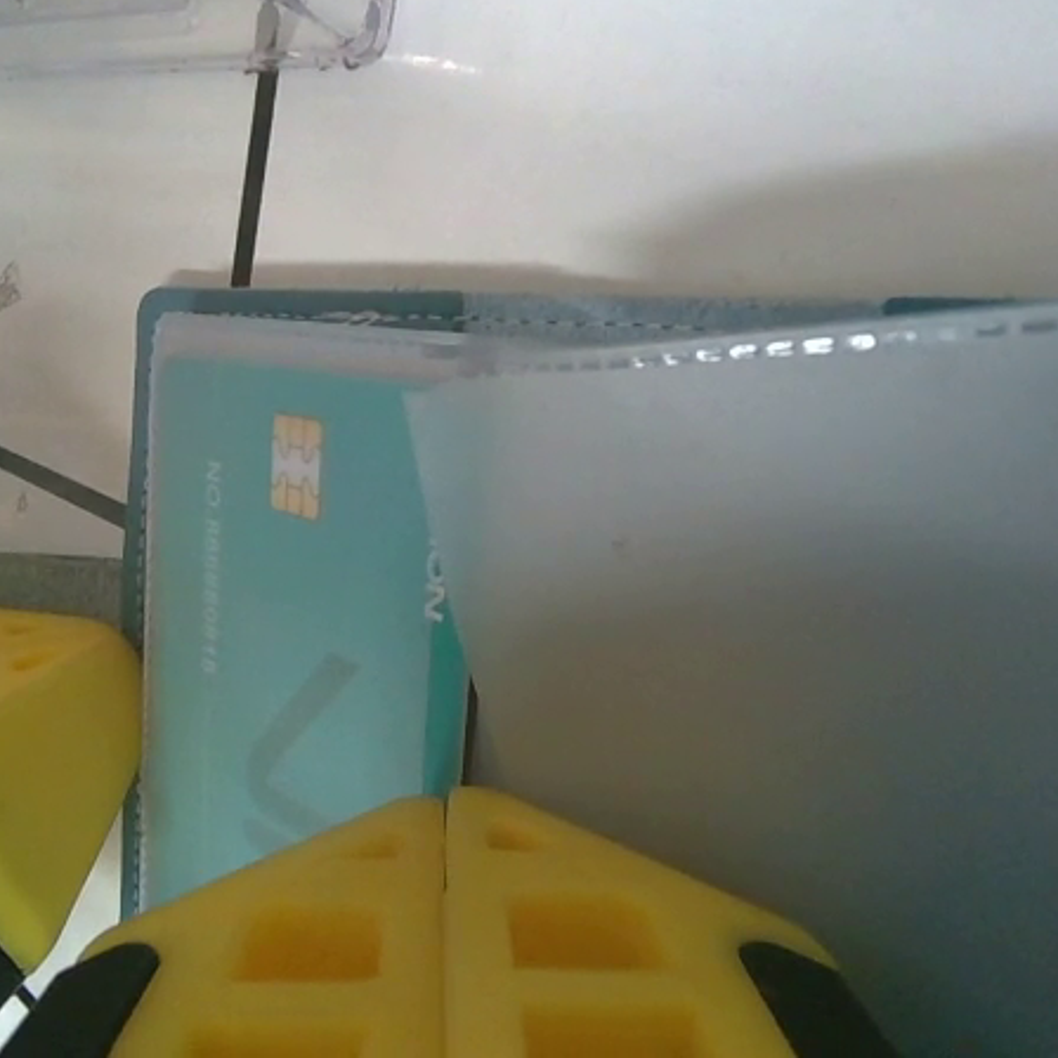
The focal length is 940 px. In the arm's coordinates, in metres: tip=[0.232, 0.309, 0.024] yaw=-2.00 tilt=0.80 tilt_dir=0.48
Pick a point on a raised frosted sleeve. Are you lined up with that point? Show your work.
Raised frosted sleeve: pixel (804, 681)
Where the gripper would land if lowered straight down: (518, 810)
Offset right in the image ≈ 0.035 m
Offset up in the image ≈ 0.020 m
Image right, in the arm's axes = (cos(yaw), sin(yaw)) = (cos(-2.00), sin(-2.00)) = (-0.416, -0.909)
Image up, in the arm's axes = (-sin(yaw), cos(yaw)) = (0.909, -0.416)
Move = offset right * image right + offset up * image up = 0.035 * (-0.416, -0.909) + 0.020 * (0.909, -0.416) = (0.004, -0.040) m
Target = tip + move = (0.232, 0.309) + (0.004, -0.040) = (0.236, 0.269) m
Length of the move = sqrt(0.004^2 + (-0.040)^2) = 0.040 m
Lined up (within 0.02 m)? 0.040 >= 0.02, so no
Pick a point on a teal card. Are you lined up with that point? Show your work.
Teal card: pixel (296, 636)
Where the gripper would land if lowered straight down: (518, 810)
Offset right in the image ≈ -0.021 m
Offset up in the image ≈ 0.020 m
Image right, in the arm's axes = (cos(yaw), sin(yaw)) = (cos(-2.00), sin(-2.00)) = (-0.416, -0.909)
Image up, in the arm's axes = (-sin(yaw), cos(yaw)) = (0.909, -0.416)
Move = offset right * image right + offset up * image up = -0.021 * (-0.416, -0.909) + 0.020 * (0.909, -0.416) = (0.027, 0.011) m
Target = tip + move = (0.232, 0.309) + (0.027, 0.011) = (0.259, 0.320) m
Length of the move = sqrt(0.027^2 + 0.011^2) = 0.029 m
Lined up (within 0.02 m)? 0.029 >= 0.02, so no
